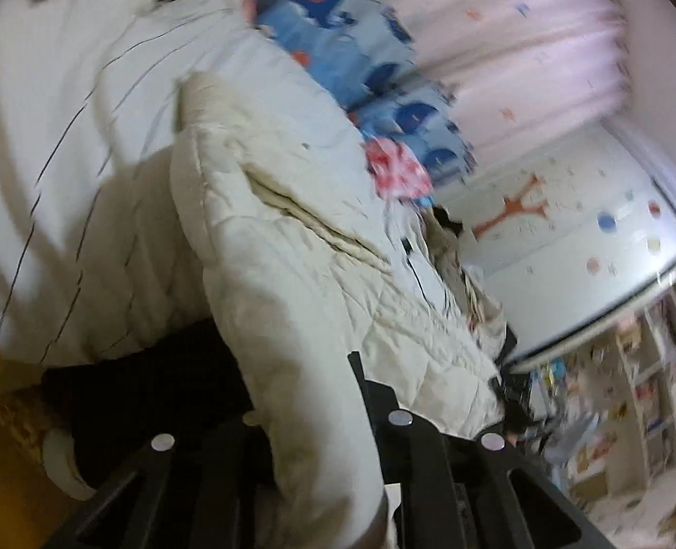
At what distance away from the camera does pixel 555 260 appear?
1.443 metres

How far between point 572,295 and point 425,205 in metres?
1.029

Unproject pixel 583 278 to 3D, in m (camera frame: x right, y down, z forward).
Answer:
(1.428, -0.001, 1.305)

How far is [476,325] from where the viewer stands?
4.031ft

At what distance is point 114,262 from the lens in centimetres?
17.0

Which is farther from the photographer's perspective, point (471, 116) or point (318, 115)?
point (471, 116)

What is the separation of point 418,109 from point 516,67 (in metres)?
0.611

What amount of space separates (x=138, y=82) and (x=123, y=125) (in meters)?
0.111

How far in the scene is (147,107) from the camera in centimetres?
25.2

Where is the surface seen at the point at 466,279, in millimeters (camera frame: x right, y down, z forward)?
(637, 18, 1391)

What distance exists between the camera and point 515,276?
158.1cm

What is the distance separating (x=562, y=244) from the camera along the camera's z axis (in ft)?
4.719

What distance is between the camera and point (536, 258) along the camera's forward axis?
60.04 inches

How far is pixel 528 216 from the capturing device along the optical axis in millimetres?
1617

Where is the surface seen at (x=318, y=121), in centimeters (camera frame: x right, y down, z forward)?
(-5.9, -48.3, 85.2)

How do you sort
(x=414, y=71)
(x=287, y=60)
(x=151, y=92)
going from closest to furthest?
(x=151, y=92)
(x=287, y=60)
(x=414, y=71)

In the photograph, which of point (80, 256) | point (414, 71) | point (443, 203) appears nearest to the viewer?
point (80, 256)

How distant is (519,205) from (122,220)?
2.060 metres

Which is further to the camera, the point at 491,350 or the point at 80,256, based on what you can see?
the point at 491,350

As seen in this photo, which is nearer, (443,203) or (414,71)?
(414,71)

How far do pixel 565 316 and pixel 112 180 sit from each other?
6.178ft

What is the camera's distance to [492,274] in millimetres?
1679

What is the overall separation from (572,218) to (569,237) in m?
0.136
